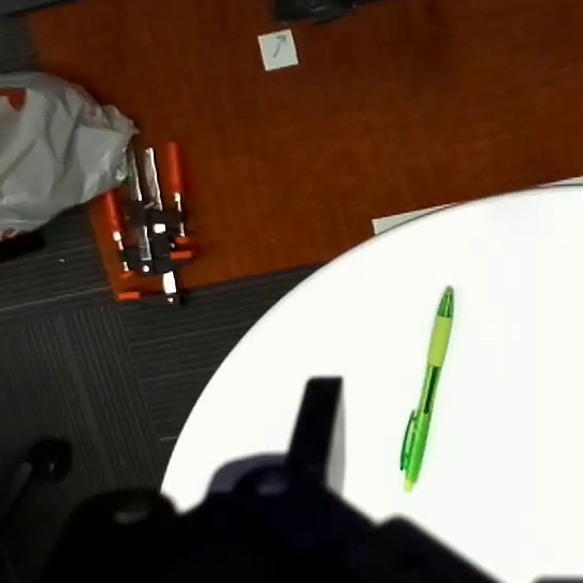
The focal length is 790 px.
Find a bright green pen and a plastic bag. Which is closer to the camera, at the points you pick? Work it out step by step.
Bright green pen: pixel (417, 431), depth ≈ 50.9 cm
Plastic bag: pixel (6, 155), depth ≈ 102.6 cm
Comparison: 50.9 < 102.6
Closer to the camera: bright green pen
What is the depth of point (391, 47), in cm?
117.6
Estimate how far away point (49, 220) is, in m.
1.191
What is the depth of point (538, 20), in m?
1.150
